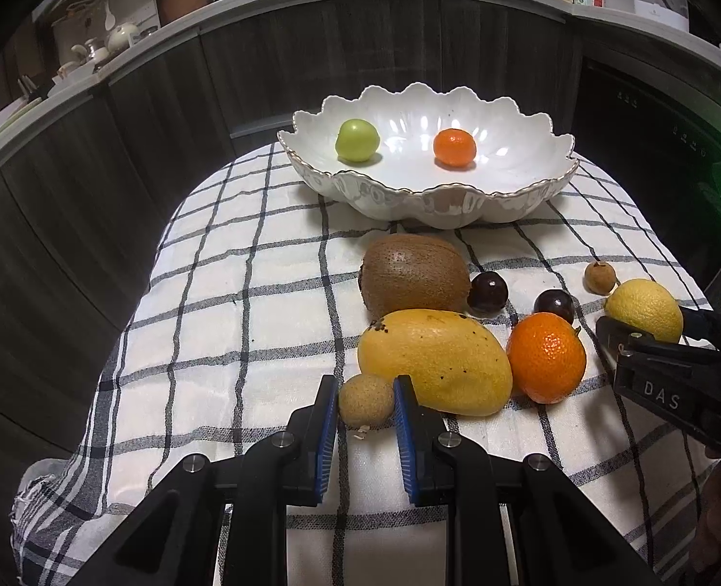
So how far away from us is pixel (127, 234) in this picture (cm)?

72.8 centimeters or so.

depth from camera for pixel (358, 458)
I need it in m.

Roughly 0.130 meters from the viewpoint.

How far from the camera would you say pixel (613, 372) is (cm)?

Estimated at 13.6 centimeters.

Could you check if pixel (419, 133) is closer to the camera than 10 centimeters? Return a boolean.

false

